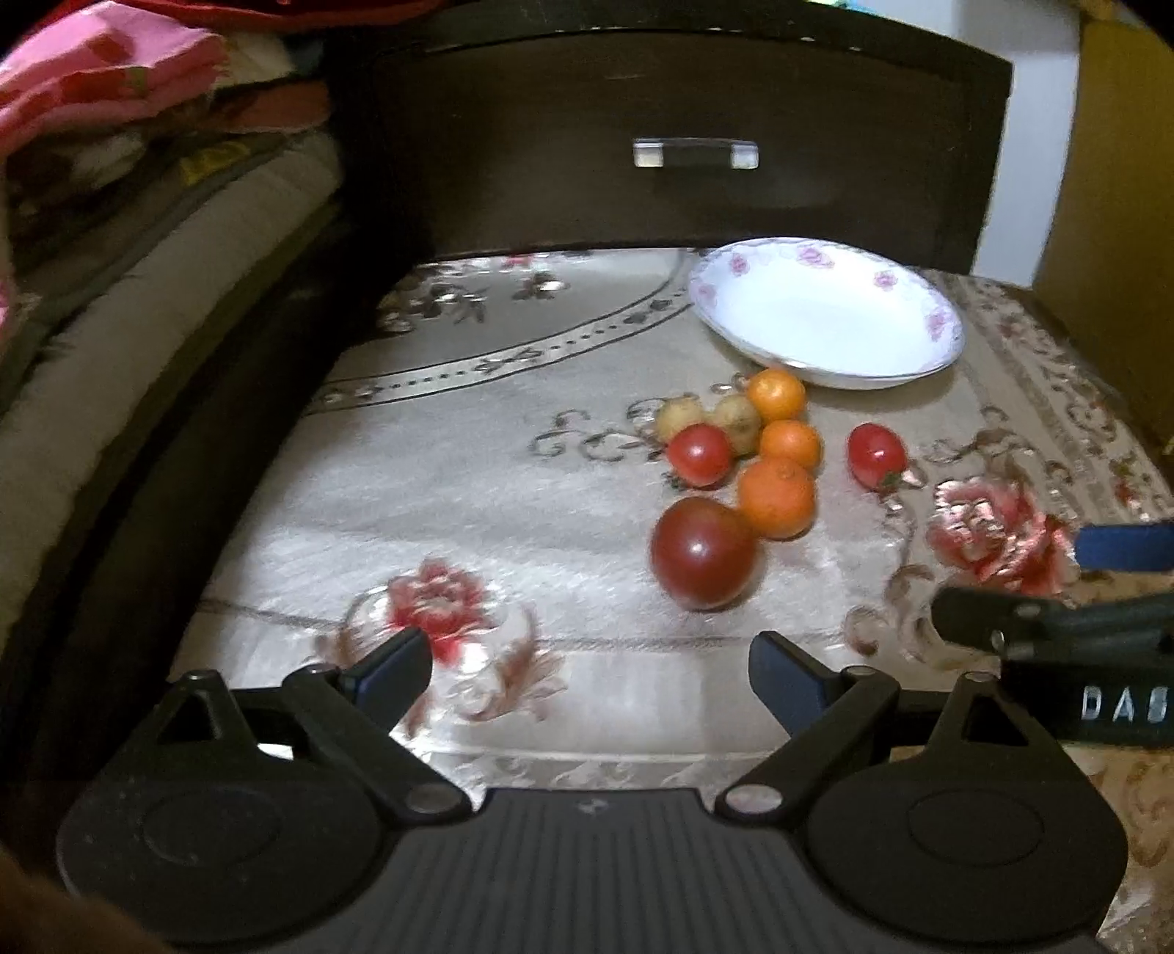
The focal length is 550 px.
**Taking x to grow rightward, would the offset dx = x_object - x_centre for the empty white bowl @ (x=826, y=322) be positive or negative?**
positive

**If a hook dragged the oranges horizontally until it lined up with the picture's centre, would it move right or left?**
left

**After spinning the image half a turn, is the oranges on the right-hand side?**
no

